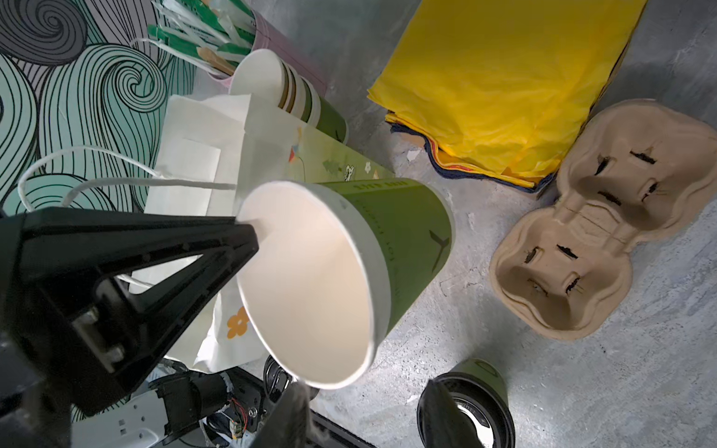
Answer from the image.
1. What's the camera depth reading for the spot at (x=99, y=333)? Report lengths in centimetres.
11.6 centimetres
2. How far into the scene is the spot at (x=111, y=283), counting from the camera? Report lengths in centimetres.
11.9 centimetres
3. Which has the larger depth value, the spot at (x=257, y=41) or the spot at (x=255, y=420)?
the spot at (x=255, y=420)
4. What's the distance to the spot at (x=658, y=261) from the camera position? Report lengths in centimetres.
32.5 centimetres
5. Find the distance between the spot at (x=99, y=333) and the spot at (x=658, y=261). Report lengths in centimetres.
45.7 centimetres
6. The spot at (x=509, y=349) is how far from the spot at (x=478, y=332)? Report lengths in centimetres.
3.8 centimetres
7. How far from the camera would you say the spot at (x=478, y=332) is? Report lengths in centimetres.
39.6 centimetres
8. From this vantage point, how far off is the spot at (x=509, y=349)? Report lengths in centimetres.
37.9 centimetres
